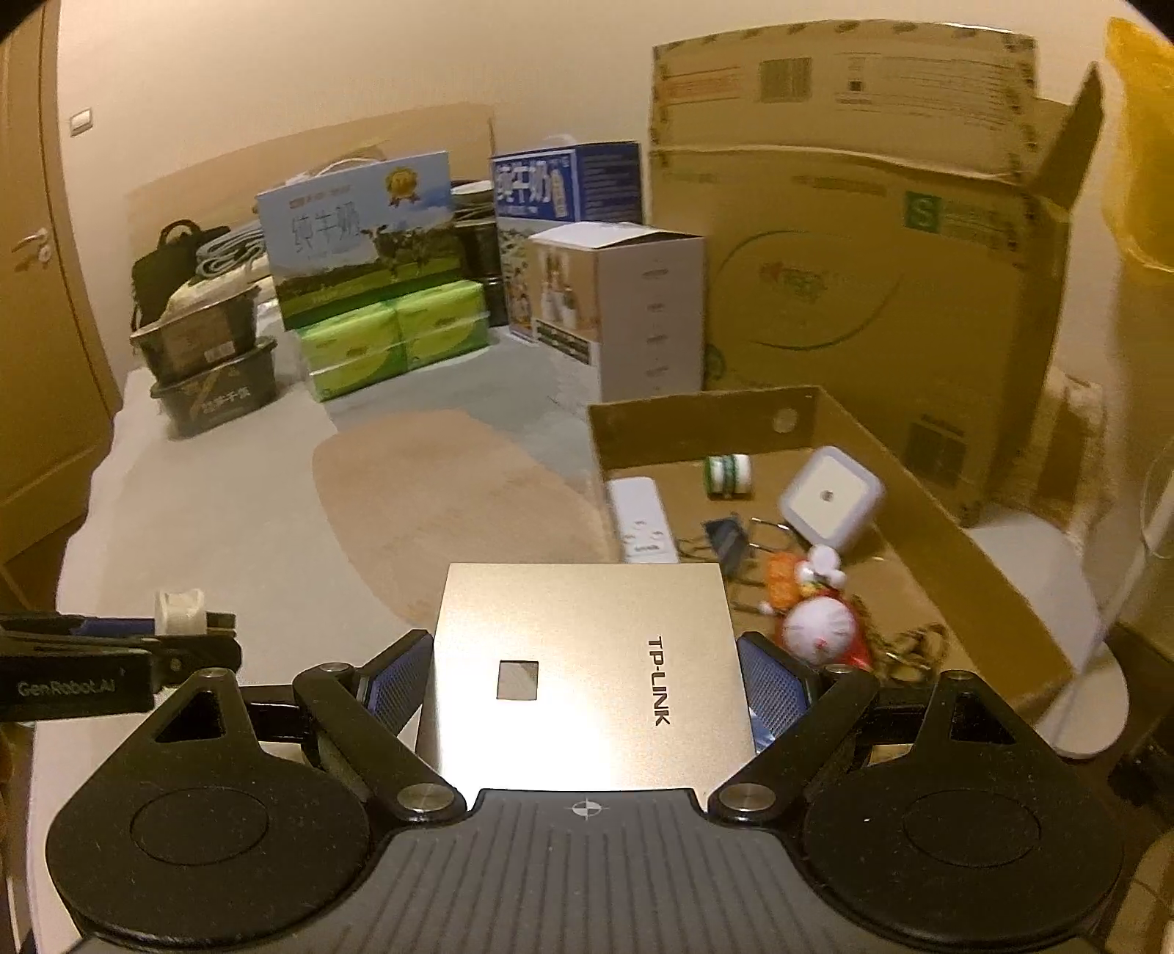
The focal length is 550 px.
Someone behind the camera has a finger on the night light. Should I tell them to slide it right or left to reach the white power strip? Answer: left
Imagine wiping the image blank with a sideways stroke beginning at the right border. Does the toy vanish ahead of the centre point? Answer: yes
